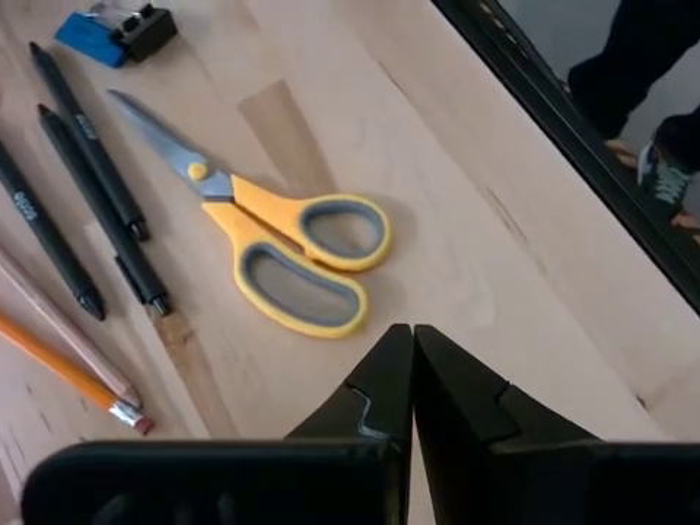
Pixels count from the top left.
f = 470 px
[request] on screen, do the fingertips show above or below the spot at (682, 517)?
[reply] above
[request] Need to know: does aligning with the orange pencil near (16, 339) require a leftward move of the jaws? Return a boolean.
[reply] true
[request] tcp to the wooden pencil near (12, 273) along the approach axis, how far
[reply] ~124mm
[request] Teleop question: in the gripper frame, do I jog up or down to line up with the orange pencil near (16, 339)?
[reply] down
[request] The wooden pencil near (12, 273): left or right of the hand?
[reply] left
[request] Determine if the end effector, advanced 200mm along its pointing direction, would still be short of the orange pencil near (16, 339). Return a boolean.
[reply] false
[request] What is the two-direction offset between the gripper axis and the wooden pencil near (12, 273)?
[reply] left: 196mm / down: 29mm
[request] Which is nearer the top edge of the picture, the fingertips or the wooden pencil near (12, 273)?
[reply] the wooden pencil near (12, 273)
